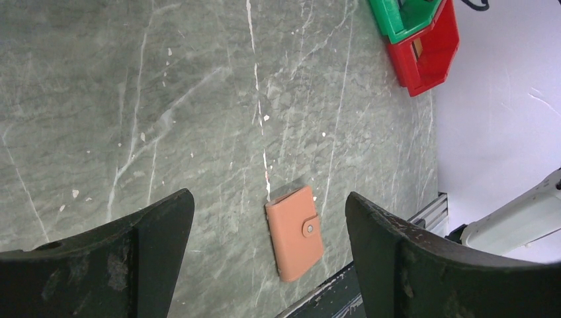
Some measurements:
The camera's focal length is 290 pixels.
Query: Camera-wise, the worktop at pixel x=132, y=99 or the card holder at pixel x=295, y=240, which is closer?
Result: the worktop
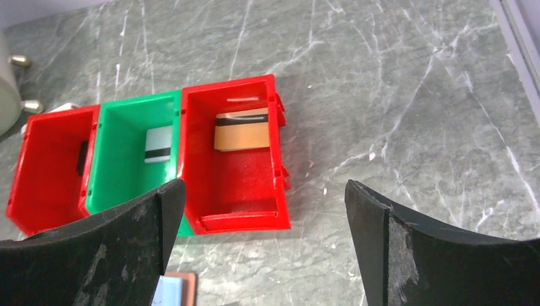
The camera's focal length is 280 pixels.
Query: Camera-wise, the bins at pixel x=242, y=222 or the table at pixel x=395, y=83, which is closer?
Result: the bins
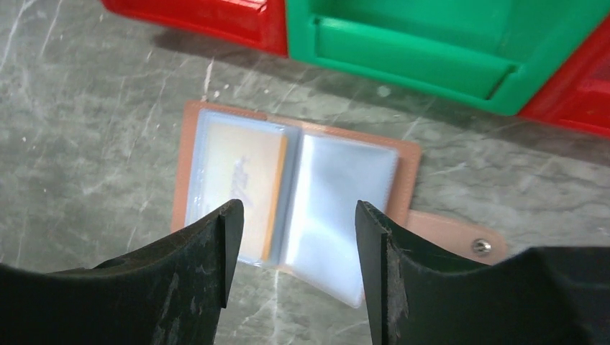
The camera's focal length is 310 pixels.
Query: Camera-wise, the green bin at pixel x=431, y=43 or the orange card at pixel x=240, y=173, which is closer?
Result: the green bin
